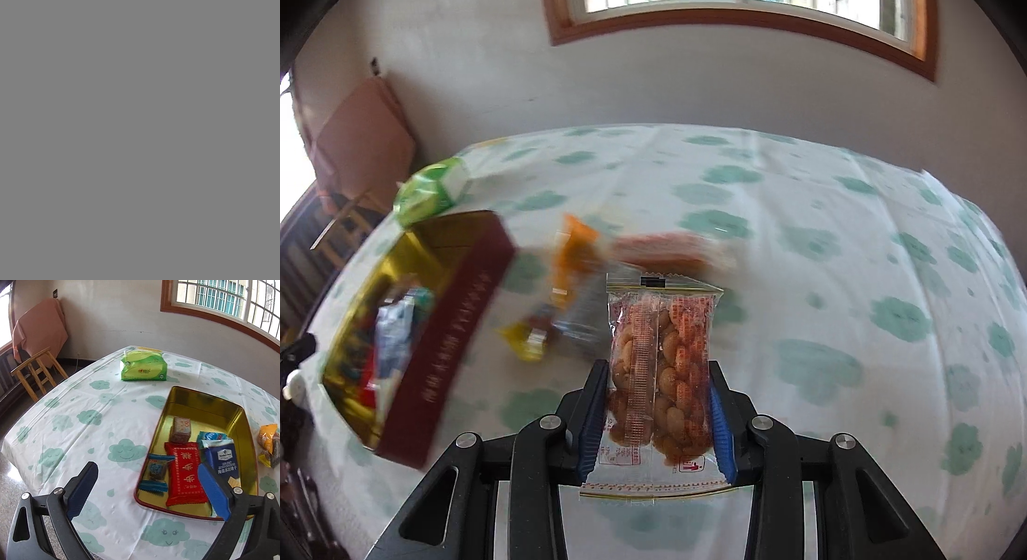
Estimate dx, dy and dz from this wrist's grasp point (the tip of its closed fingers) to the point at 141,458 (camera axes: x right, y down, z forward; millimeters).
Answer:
(-5, 22, 85)

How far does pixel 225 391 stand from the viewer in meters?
0.36

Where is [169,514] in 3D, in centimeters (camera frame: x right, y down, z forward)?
(4.0, 13.2, 14.8)

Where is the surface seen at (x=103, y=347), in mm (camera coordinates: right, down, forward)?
(-484, -931, 1480)

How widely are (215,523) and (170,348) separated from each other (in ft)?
4.31

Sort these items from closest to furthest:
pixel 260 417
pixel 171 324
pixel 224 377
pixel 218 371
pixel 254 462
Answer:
pixel 254 462
pixel 260 417
pixel 224 377
pixel 218 371
pixel 171 324

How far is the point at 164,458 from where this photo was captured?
196mm

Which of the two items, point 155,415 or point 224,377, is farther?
point 224,377

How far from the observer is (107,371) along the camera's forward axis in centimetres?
42.3

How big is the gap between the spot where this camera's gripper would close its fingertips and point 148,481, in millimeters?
65

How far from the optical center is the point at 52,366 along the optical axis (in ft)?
5.83

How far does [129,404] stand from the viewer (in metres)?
0.30

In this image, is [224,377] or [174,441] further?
[224,377]

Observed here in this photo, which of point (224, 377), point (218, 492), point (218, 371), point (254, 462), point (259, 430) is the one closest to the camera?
point (218, 492)

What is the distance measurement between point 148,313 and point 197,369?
38.86 inches

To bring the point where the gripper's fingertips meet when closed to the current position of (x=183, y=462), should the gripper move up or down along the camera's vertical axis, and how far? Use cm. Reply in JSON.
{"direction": "down", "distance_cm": 2.4}

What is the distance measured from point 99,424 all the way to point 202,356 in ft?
3.75

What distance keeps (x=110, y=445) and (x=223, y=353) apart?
3.909 ft

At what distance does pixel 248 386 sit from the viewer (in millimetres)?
411

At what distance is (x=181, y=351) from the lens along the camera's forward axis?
1.09 meters

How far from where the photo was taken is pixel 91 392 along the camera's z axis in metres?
0.34

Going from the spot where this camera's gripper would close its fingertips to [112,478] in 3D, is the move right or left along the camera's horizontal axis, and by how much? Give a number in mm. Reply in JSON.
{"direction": "left", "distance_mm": 51}

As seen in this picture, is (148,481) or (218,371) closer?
(148,481)

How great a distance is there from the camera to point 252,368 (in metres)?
0.79

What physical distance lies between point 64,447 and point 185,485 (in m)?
0.22

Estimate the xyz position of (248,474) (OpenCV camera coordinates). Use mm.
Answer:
(178, 88, 149)

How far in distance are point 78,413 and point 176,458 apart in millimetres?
232
